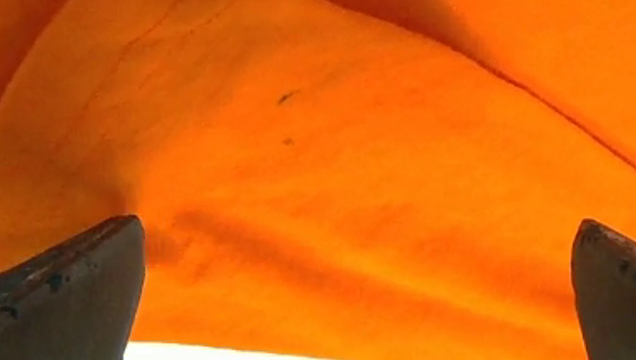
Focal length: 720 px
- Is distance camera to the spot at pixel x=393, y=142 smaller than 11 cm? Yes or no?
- no
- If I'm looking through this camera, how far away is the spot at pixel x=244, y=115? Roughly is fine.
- roughly 16 cm
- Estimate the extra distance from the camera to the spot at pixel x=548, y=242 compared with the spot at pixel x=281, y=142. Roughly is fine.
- roughly 6 cm
